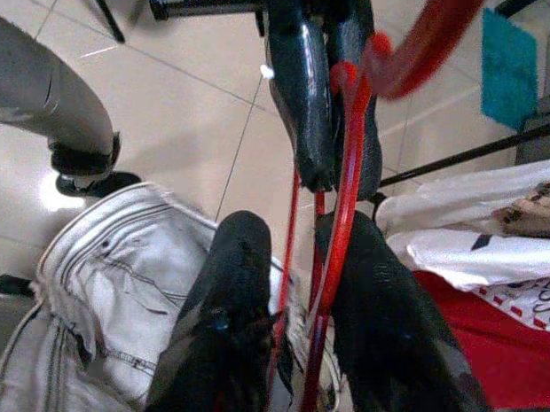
### If I'm looking through this camera, how far away is pixel 407,292 in metres?
approximately 0.063 m

### Depth reading at pixel 410,71 in metres?
approximately 0.056 m

### Pixel 345,47 and pixel 463,244: which is further from the camera?
pixel 463,244

### Depth check: which is nearer the camera, pixel 341,278 or pixel 315,19?
pixel 341,278

### Is pixel 255,252 less than 0.2 m away from where the picture was taken? Write 1 for yes and 0 for no.
1

